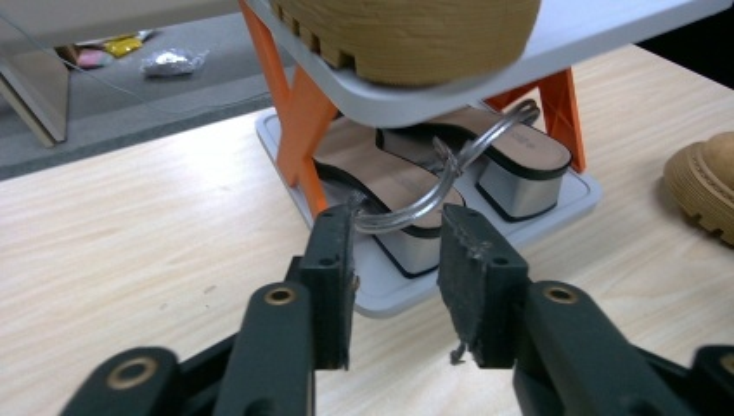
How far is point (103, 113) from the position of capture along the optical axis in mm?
1580

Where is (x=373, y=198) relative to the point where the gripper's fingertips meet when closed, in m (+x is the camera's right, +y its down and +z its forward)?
(-0.005, -0.014, 0.149)

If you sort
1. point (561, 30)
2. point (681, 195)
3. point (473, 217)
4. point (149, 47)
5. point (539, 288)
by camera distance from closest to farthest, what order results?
point (539, 288)
point (473, 217)
point (561, 30)
point (681, 195)
point (149, 47)

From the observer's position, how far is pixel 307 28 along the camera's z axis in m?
0.151

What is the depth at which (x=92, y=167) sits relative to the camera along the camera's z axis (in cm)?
36.7

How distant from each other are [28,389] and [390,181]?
265 millimetres

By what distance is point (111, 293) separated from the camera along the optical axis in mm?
275

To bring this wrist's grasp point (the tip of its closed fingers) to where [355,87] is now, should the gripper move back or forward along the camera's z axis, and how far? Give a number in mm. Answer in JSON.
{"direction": "forward", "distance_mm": 24}

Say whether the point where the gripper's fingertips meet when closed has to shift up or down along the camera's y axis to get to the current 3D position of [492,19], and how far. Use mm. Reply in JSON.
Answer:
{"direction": "up", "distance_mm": 69}

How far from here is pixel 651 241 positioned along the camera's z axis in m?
0.302

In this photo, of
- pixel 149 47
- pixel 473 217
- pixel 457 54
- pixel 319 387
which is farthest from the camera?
pixel 149 47

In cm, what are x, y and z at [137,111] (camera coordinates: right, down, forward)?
(-97.2, -41.0, 158.3)

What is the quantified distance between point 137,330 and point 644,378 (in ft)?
0.951

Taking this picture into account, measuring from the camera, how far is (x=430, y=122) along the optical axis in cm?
35.7

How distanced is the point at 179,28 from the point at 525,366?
2570mm

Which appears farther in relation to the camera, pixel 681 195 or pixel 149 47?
pixel 149 47

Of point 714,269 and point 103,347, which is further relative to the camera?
point 714,269

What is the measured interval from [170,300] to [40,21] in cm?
145.5

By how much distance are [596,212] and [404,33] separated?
279 mm

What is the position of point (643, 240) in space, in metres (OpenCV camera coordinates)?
(0.225, 0.026, 0.303)

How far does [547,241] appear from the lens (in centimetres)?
30.3

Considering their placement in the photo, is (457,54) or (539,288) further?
(457,54)

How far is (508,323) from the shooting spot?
7.7 cm

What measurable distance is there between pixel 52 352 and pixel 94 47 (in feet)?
7.608

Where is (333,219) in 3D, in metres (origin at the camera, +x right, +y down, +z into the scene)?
(-0.009, 0.003, 0.100)

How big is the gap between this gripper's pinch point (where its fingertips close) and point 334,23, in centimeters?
7.8

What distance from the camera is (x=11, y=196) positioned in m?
0.341
